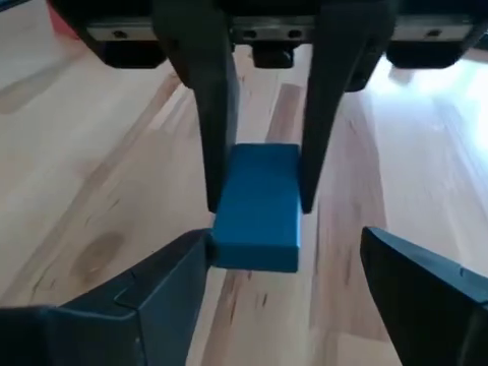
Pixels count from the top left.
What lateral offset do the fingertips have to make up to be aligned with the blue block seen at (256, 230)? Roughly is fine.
1 centimetre left

